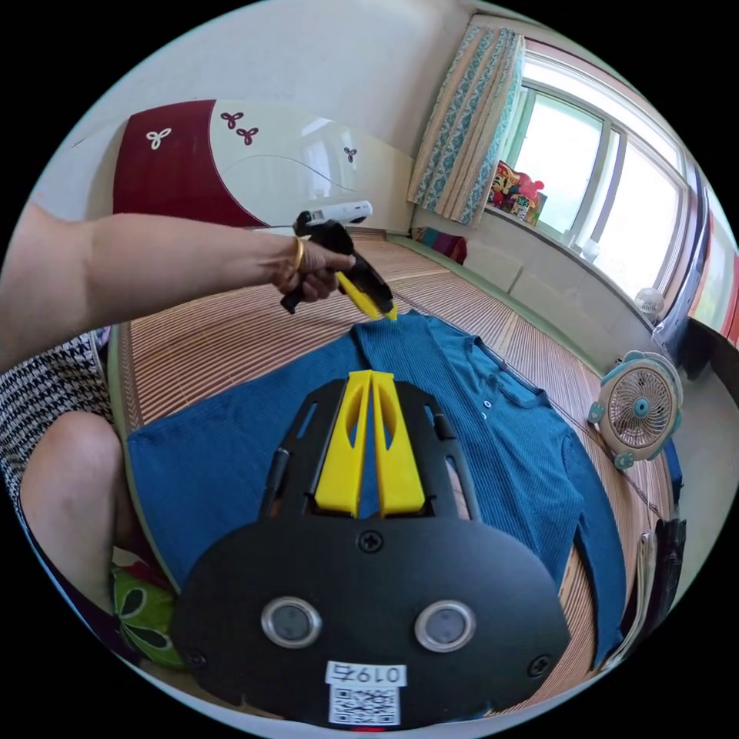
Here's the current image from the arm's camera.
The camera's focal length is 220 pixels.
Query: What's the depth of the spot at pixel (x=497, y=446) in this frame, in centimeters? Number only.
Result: 32.9
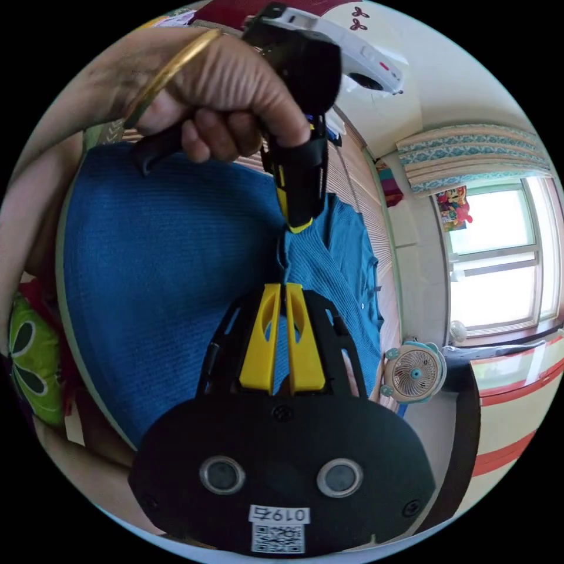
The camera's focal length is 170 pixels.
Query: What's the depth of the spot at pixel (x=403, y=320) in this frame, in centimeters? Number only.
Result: 154.4
